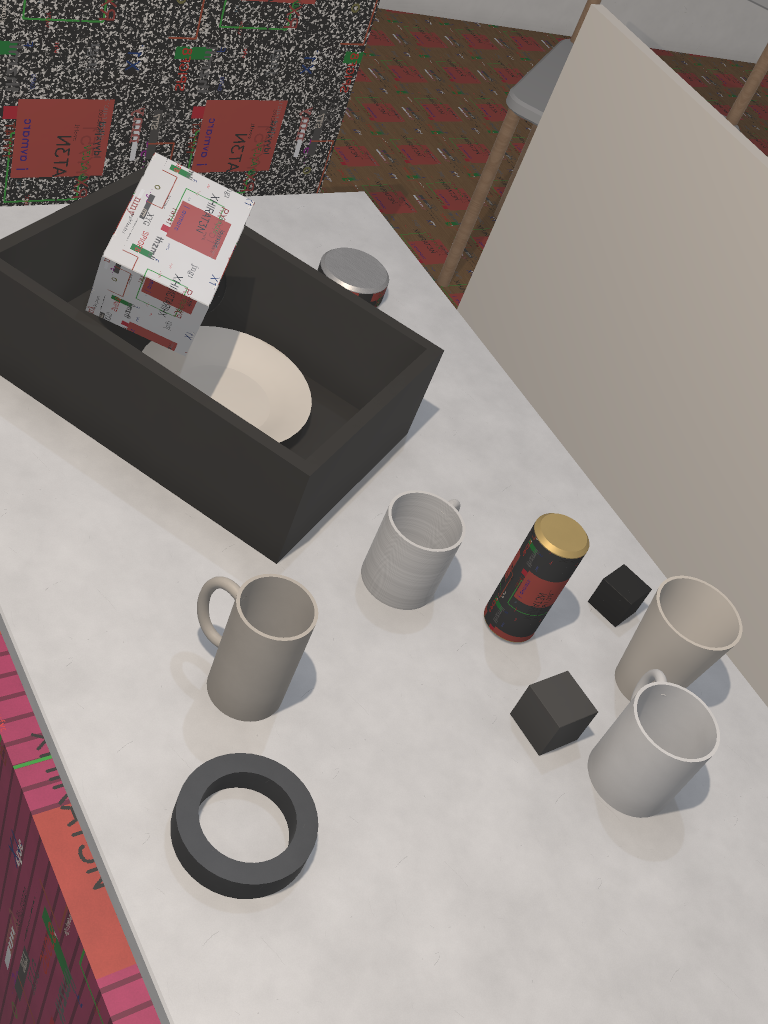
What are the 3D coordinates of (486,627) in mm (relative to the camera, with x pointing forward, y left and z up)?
(1160, -98, -110)

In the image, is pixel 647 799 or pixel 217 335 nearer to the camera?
pixel 647 799

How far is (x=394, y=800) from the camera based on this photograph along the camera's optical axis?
39.29 inches

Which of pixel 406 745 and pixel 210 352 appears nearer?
pixel 406 745

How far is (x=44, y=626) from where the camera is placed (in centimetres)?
100.8

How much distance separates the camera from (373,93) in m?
3.209

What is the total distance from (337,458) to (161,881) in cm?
40.2

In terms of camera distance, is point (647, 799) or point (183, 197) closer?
point (647, 799)

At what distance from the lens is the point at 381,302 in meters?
1.468

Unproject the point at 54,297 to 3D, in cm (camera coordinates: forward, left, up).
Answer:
(110.6, 30.0, 19.5)

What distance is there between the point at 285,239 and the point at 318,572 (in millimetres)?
532

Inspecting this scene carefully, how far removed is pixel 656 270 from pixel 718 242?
0.355ft

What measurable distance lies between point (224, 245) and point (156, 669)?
393 millimetres

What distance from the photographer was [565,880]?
0.996m

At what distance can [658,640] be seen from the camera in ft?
3.570

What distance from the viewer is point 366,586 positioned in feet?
3.760

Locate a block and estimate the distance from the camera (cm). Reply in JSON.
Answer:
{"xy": [619, 595], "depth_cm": 119.4}

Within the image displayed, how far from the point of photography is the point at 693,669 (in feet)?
3.586
